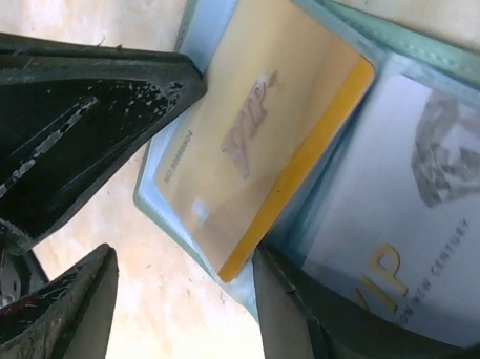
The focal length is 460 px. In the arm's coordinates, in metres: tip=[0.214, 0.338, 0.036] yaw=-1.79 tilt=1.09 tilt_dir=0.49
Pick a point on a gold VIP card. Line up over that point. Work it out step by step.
Gold VIP card: pixel (287, 76)
Going straight down, the gripper lands at: (217, 246)
Error right in the picture ≈ 0.029 m
Error up in the picture ≈ 0.055 m
Picture right, in the arm's axes = (cos(yaw), sin(yaw)) = (cos(-1.79), sin(-1.79)) = (-0.217, -0.976)
Picture up, in the arm's axes = (-sin(yaw), cos(yaw)) = (0.976, -0.217)
Move = error right × picture right + error up × picture up = 0.029 × (-0.217, -0.976) + 0.055 × (0.976, -0.217) = (0.047, -0.040) m
New position = tip + move = (0.214, 0.338) + (0.047, -0.040) = (0.261, 0.298) m
Distance to move = √(0.047² + (-0.040)²) = 0.062 m
Lined up already (within 0.02 m)? 0.062 ≥ 0.02, so no
